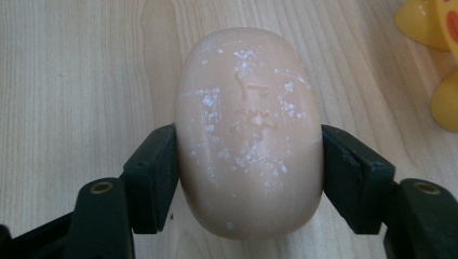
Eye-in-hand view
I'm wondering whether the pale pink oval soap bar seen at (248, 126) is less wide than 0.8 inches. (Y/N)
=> N.
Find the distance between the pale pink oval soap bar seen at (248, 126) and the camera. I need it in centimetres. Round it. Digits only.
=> 7
